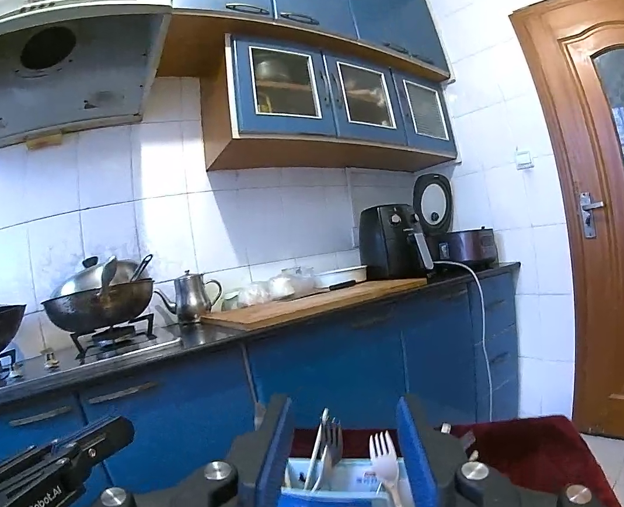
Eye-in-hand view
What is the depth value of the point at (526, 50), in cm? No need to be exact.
~118cm

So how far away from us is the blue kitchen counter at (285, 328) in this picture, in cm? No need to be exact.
~80cm

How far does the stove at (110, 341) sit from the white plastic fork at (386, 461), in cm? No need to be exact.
~76cm

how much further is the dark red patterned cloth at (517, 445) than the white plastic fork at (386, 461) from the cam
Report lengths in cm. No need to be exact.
~11cm

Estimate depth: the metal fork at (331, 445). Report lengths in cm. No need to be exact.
~31cm

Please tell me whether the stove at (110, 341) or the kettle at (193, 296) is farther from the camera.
the kettle

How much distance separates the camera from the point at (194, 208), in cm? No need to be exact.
~123cm

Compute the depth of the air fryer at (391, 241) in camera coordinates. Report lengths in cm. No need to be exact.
~128cm

